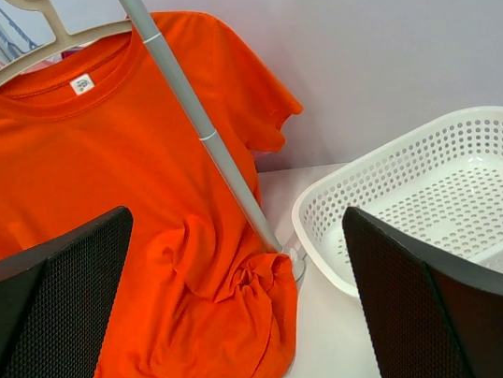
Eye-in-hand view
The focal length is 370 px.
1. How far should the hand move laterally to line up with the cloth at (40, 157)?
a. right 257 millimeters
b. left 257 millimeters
b
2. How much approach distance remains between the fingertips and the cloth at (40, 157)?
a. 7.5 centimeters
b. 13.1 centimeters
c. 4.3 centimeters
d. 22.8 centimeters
d
